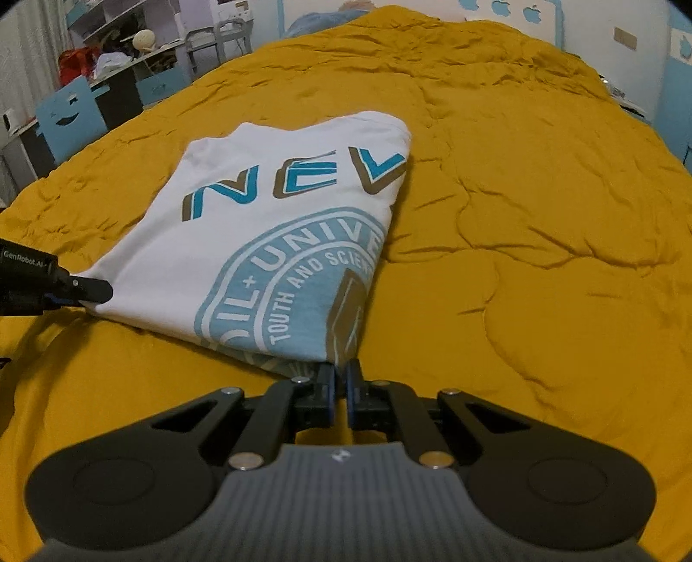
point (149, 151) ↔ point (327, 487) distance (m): 0.613
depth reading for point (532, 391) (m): 0.142
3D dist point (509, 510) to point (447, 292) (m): 0.173
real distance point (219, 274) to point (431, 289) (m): 0.135
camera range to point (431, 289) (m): 0.207
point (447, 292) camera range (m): 0.204
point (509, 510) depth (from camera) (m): 0.041
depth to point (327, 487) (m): 0.051
